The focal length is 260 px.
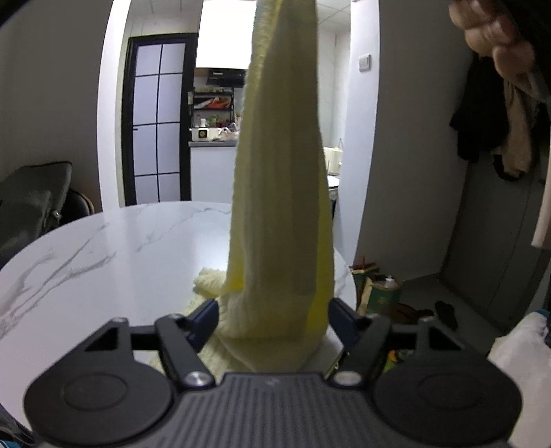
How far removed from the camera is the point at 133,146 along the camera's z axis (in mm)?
2185

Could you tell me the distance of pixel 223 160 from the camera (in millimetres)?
2041

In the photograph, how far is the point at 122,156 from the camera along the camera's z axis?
2.140m

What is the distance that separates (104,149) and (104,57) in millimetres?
382

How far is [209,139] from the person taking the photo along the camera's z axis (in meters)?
1.985

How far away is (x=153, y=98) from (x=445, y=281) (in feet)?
10.150

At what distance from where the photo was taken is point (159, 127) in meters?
2.203

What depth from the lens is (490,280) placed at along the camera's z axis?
1.218 m

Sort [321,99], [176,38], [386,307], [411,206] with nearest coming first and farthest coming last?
[386,307] → [411,206] → [176,38] → [321,99]

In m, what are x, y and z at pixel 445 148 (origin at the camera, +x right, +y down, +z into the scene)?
(1.031, -0.571, 1.196)

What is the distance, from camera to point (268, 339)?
0.586ft

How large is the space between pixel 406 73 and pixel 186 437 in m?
1.431

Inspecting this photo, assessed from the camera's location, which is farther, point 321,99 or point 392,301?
point 321,99

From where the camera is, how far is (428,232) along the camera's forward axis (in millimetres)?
1428

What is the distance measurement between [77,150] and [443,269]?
2.292m

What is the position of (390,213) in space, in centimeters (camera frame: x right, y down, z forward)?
(62.0, -15.5, 124.7)

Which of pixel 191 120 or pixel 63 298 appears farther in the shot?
pixel 191 120

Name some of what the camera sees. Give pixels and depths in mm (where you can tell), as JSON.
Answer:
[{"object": "chair", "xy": [31, 204]}, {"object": "round white marble table", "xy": [104, 255], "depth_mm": 315}, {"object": "pale yellow towel", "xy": [279, 192]}]
